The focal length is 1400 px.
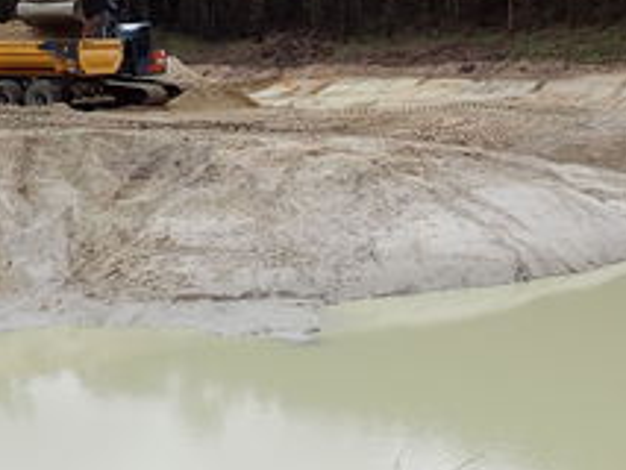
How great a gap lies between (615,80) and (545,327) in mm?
23803

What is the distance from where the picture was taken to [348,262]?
1849 centimetres

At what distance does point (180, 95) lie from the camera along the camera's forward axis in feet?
104

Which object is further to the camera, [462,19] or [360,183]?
[462,19]

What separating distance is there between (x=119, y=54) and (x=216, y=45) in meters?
28.8

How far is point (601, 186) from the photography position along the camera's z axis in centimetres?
2238

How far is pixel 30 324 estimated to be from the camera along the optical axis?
17170 millimetres

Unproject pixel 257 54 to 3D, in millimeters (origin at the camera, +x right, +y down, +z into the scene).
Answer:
(-2157, -6995, 53816)

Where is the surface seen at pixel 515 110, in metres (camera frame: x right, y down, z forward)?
(4.02, -2.48, 27.61)

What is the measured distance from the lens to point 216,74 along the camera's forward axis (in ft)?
165

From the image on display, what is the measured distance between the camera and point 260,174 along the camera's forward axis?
2052cm

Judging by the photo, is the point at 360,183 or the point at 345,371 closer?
the point at 345,371

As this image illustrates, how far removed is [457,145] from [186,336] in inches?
316

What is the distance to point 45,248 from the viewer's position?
19.6 metres

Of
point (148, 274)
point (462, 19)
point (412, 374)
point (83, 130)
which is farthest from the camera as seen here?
point (462, 19)

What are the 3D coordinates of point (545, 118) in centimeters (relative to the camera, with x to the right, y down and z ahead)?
(435, -218, 2610)

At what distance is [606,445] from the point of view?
40.1ft

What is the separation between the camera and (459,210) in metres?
19.7

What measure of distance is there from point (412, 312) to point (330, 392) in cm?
338

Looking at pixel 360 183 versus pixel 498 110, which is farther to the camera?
pixel 498 110

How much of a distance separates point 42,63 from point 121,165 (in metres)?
8.84

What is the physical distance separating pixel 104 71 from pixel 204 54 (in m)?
27.2

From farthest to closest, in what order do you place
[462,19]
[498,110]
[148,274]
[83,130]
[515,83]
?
[462,19], [515,83], [498,110], [83,130], [148,274]
